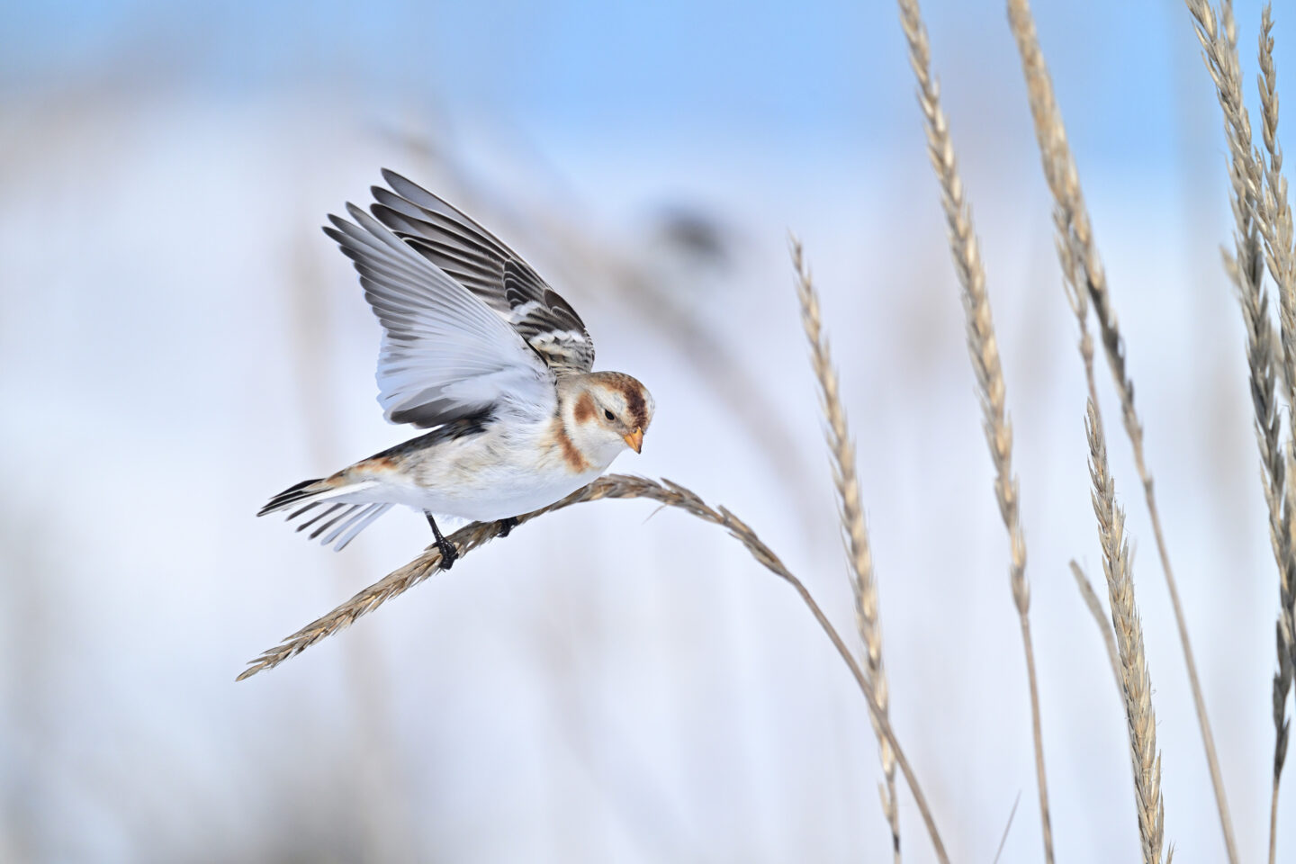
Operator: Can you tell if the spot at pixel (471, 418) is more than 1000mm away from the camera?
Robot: no
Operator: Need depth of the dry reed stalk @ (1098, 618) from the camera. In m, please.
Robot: About 0.418m from the camera.
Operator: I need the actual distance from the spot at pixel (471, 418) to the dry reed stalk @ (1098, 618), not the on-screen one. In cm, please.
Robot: Looks like 25.3cm.
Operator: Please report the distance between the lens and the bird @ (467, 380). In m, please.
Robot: 0.474m or so.
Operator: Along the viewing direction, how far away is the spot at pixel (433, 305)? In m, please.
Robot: Around 0.441m.
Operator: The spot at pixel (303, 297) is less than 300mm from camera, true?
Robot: no
